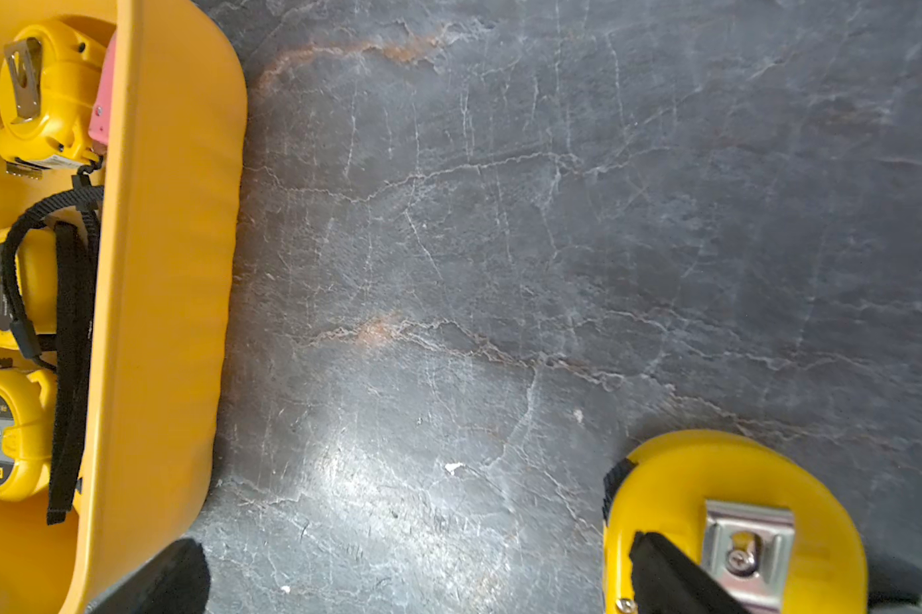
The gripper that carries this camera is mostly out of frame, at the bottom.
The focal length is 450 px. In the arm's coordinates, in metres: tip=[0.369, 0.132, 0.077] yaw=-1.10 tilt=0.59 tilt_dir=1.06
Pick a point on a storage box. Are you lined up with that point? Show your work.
Storage box: at (172, 265)
Where the gripper would land: (483, 474)
Error right in the image ≈ -0.107 m
Error up in the image ≈ 0.069 m
Image right, in the arm's axes = (cos(yaw), sin(yaw)) = (cos(-1.10), sin(-1.10)) = (0.454, -0.891)
Image up, in the arm's axes = (-sin(yaw), cos(yaw)) = (0.891, 0.454)
Move = error right × image right + error up × image up = -0.107 × (0.454, -0.891) + 0.069 × (0.891, 0.454) = (0.013, 0.127) m
Goal = tip + move = (0.369, 0.132) + (0.013, 0.127) = (0.382, 0.259) m
Distance to move = √(0.013² + 0.127²) = 0.128 m
Lined up (within 0.02 m)? 0.128 ≥ 0.02, so no
